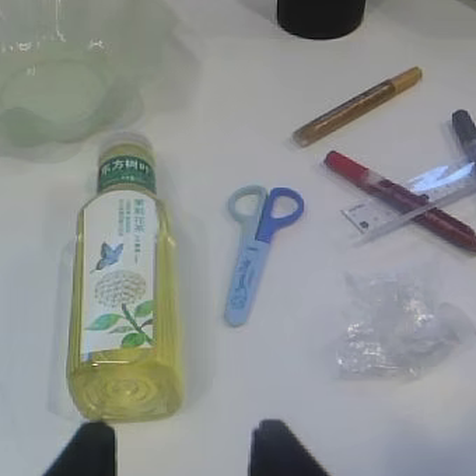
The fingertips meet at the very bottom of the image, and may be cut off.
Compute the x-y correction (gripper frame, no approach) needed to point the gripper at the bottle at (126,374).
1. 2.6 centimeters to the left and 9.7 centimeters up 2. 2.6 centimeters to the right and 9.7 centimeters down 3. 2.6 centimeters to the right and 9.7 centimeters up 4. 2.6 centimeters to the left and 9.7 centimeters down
4. 2.6 centimeters to the left and 9.7 centimeters down
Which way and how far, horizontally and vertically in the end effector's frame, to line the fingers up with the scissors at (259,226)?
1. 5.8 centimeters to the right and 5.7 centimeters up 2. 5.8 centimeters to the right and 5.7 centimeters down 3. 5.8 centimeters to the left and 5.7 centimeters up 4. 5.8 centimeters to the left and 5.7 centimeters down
2. 5.8 centimeters to the right and 5.7 centimeters down
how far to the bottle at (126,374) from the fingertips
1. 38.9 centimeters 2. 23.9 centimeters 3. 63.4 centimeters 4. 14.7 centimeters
2. 23.9 centimeters
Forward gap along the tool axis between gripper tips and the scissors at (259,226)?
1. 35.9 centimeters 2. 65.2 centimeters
1. 35.9 centimeters
